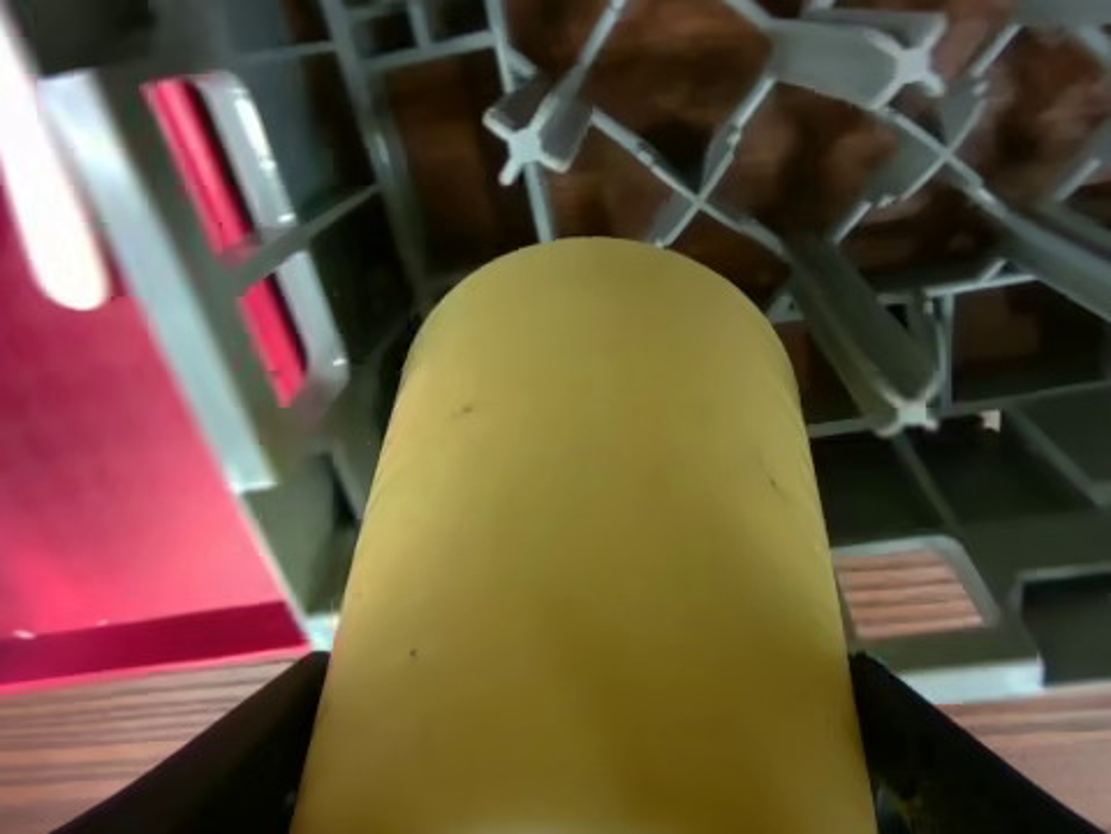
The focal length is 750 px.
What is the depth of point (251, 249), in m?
0.127
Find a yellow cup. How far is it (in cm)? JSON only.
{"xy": [589, 557], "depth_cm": 7.2}
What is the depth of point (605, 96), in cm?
18.0
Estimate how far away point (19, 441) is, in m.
0.243
